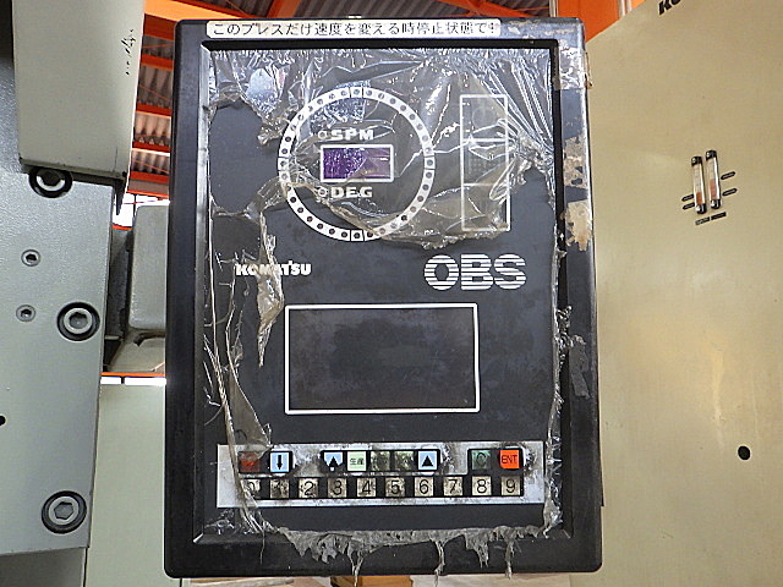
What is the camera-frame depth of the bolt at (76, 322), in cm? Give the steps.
Opposite edges: (57, 321), (99, 321)
True size parallel to the image plane ≈ 4.0 cm
Size in pixels = 99 − 57 = 42 px
Focal length ≈ 630 px
Distance = focal length × true size ÷ size in pixels = 630 × 4.0 ÷ 42 = 60.0 cm
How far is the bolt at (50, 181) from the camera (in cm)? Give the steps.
Opposite edges: (29, 182), (72, 182)
True size parallel to the image plane ≈ 4.1 cm
Size in pixels = 72 − 29 = 43 px
Distance = focal length × true size ÷ size in pixels = 630 × 4.1 ÷ 43 = 60.1 cm
